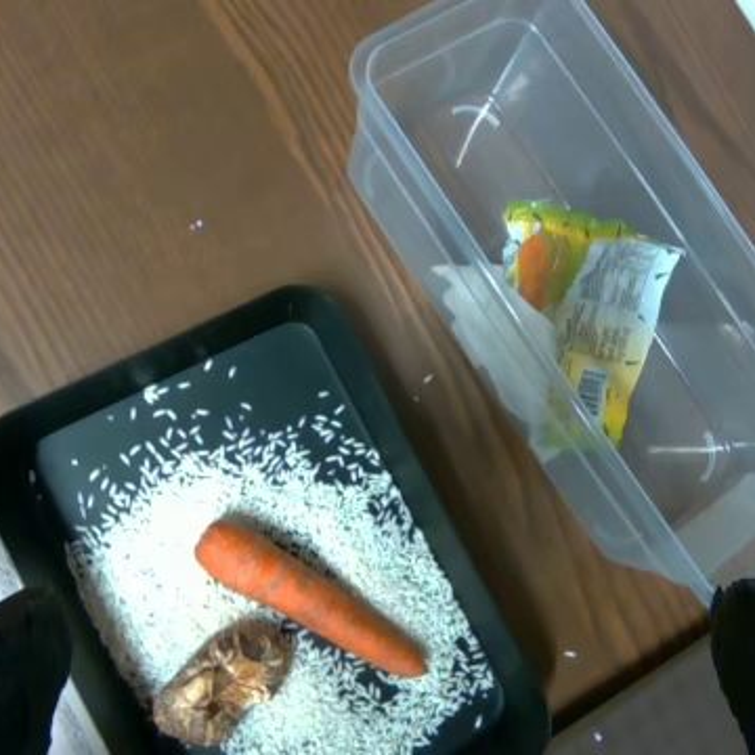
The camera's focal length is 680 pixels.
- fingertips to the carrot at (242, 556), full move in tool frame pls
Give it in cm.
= 7.3 to the left, 15.2 down, 18.9 forward
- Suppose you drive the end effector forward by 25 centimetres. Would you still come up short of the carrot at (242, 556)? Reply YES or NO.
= NO
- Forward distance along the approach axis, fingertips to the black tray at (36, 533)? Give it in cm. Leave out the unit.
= 19.4
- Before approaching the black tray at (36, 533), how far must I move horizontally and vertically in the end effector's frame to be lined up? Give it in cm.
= 17.4 to the left, 14.3 down
